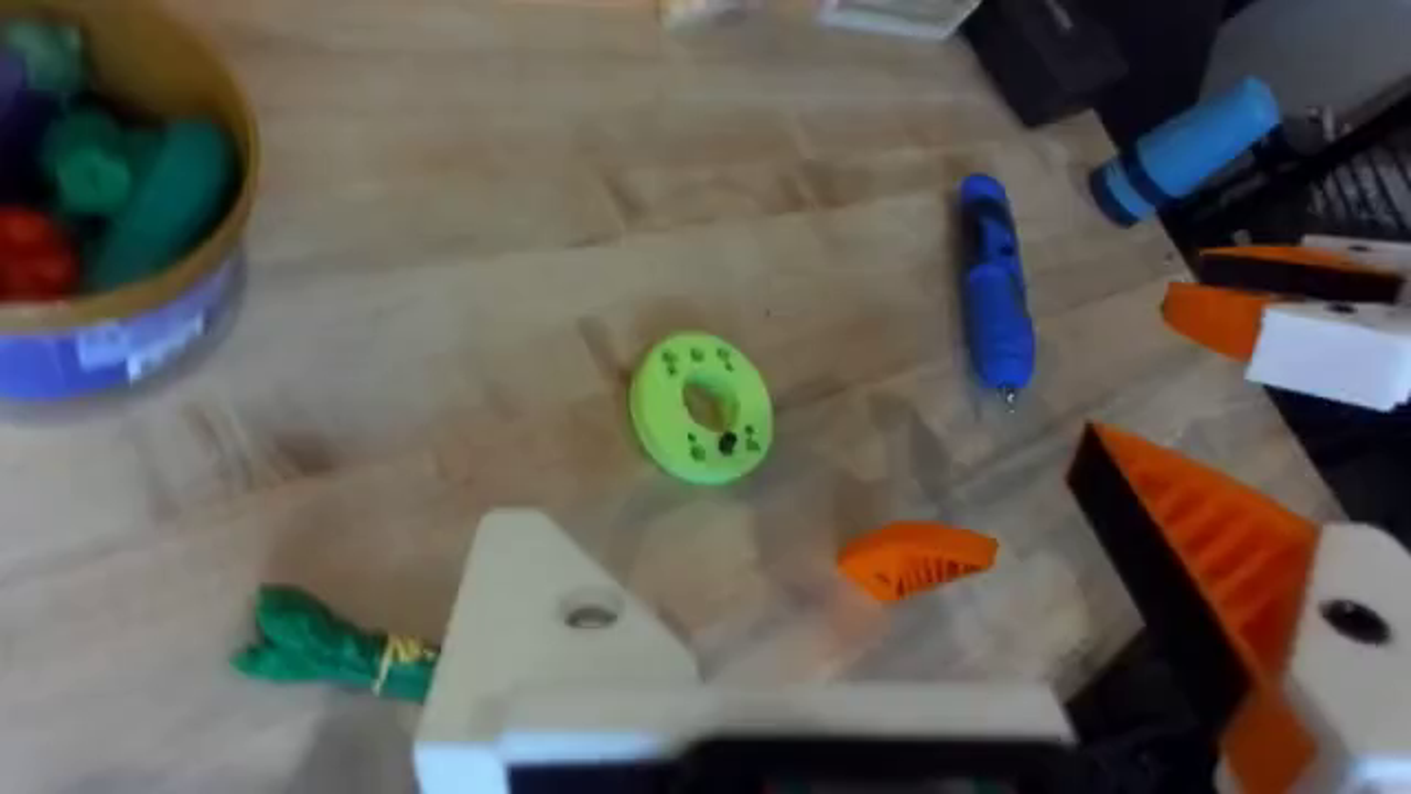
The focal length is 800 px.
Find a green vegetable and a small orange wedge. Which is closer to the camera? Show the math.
Green vegetable: at (320, 647), depth ≈ 31.2 cm
Small orange wedge: at (916, 559), depth ≈ 44.4 cm
Compare the depths: 31.2 < 44.4
Answer: green vegetable
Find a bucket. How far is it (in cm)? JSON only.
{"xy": [133, 342], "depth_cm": 28.3}
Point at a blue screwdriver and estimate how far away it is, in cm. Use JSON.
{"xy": [995, 281], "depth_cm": 62.6}
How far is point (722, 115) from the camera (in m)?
0.590
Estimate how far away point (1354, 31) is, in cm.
203.6
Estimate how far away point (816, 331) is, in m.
0.556
